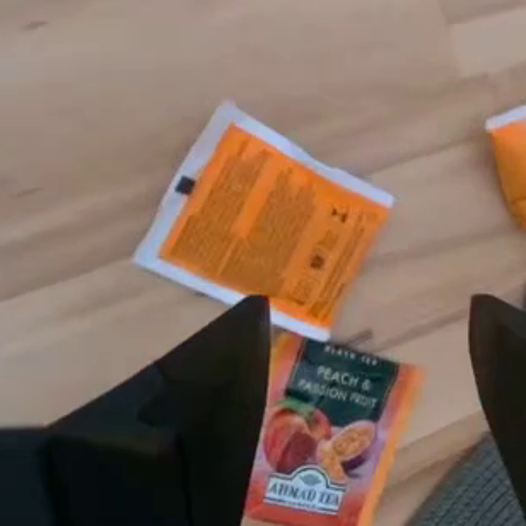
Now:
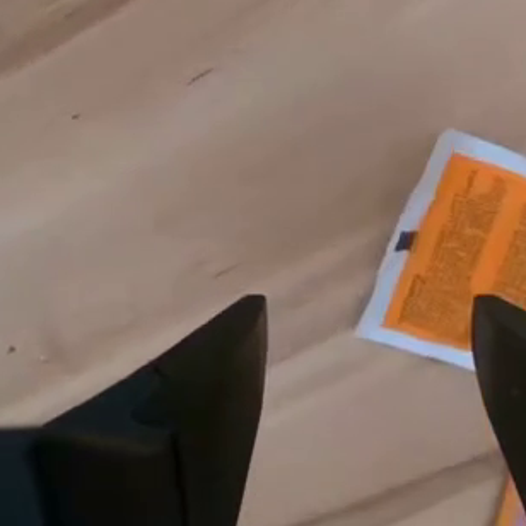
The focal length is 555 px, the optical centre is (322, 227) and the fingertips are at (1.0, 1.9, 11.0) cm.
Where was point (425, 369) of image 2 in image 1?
[191, 300]
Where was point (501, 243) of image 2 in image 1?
[260, 198]
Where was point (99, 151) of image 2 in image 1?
out of view
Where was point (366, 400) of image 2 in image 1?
[134, 322]
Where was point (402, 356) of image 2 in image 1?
[172, 286]
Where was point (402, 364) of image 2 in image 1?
[172, 294]
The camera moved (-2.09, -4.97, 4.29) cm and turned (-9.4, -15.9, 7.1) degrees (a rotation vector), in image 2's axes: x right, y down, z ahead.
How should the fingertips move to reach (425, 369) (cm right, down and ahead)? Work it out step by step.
In image 1: (191, 300)
Lens distortion: small
Corrected for the turn = (191, 300) rotated by (9.4, 15.9, -7.1) degrees = (352, 213)
Shift in y = 213 - 369 = -156 px
Pixels from centre = 213 - 227 = -14 px
Depth = (focal length · move down - pixels from centre · move ahead) / shift = (555 · (-4.97) - (-14) · 4.29) / (-156) = (-2758.35 - (-60.06)) / (-156) = -2698.29 / (-156) = 17.3 cm
Right of the camera = (x - centre x) · depth / focal length = (425 - 322) · 17.3 / 555 = 3.2 cm
Down from the camera = (y - centre y) · depth / focal length = (369 - 227) · 17.3 / 555 = 4.4 cm
Offset = (right, down, depth) - fingertips = (3.2, 4.4, 17.3) - (1.0, 1.9, 11.0) = (2.2, 2.5, 6.3) cm
Between the fingers? no
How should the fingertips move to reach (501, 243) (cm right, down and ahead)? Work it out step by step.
In image 1: (260, 198)
Lens distortion: small
Corrected for the turn = (260, 198) rotated by (9.4, 15.9, -7.1) degrees = (406, 103)
Shift in y = 103 - 243 = -140 px
Pixels from centre = 103 - 227 = -124 px
Depth = (focal length · move down - pixels from centre · move ahead) / shift = (555 · (-4.97) - (-124) · 4.29) / (-140) = (-2758.35 - (-531.96)) / (-140) = -2226.39 / (-140) = 15.9 cm
Right of the camera = (x - centre x) · depth / focal length = (501 - 322) · 15.9 / 555 = 5.1 cm
Down from the camera = (y - centre y) · depth / focal length = (243 - 227) · 15.9 / 555 = 0.5 cm
Offset = (right, down, depth) - fingertips = (5.1, 0.5, 15.9) - (1.0, 1.9, 11.0) = (4.1, -1.4, 4.9) cm
Between the fingers? no
